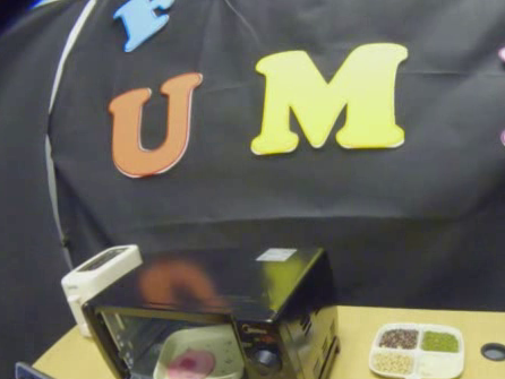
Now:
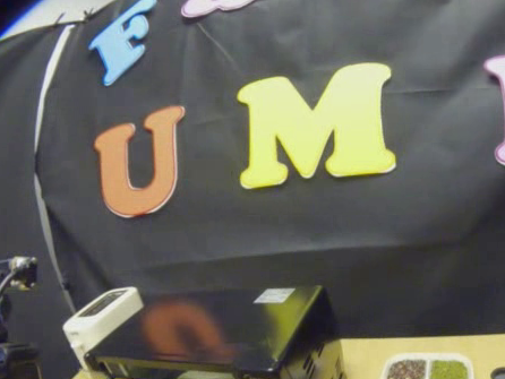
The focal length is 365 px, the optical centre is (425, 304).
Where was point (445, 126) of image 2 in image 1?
[455, 107]
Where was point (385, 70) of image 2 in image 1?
[402, 51]
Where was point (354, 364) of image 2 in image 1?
[348, 330]
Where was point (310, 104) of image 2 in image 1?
[326, 78]
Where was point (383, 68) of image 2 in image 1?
[400, 49]
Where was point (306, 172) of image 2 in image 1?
[316, 142]
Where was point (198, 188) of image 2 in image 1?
[208, 152]
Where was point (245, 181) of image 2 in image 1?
[255, 147]
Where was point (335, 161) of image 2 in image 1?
[345, 133]
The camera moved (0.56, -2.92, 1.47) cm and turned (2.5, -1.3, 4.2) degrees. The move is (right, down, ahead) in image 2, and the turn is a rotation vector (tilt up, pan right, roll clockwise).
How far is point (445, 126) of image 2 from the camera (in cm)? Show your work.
Same point in image 1: (455, 107)
Lens distortion: too large to triangulate
Estimated depth: about 66.8 cm
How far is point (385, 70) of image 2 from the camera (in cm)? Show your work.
Same point in image 1: (402, 51)
Lens distortion: too large to triangulate
Estimated depth: about 61.8 cm
